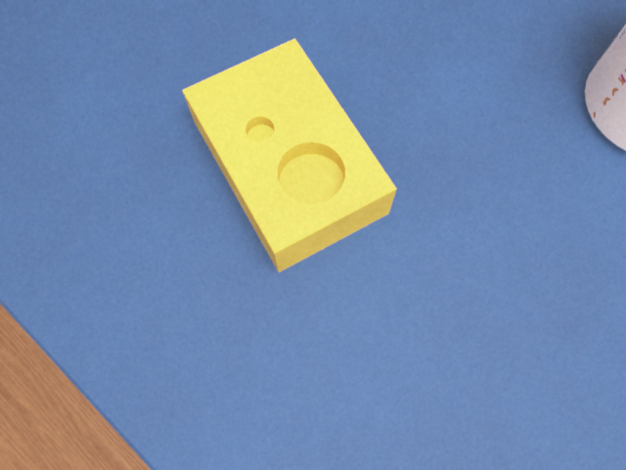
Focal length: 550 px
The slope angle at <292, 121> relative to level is 0°.
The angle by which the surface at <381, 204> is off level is 90°.
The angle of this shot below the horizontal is 70°.
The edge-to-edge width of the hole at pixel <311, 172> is 33 millimetres.
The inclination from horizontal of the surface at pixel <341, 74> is 0°.
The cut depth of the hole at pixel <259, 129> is 8 millimetres.
